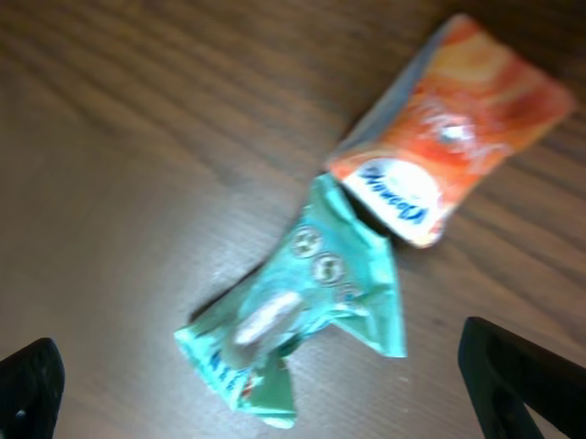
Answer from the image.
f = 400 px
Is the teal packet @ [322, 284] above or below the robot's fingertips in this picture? above
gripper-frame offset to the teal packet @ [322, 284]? right: 0.03 m; down: 0.02 m; forward: 0.06 m
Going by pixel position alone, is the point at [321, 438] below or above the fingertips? below
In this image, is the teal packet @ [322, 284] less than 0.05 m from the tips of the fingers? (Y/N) N
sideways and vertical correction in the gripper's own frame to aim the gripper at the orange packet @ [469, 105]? right: 0.08 m; up: 0.05 m
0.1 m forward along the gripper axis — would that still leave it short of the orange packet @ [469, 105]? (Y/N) N
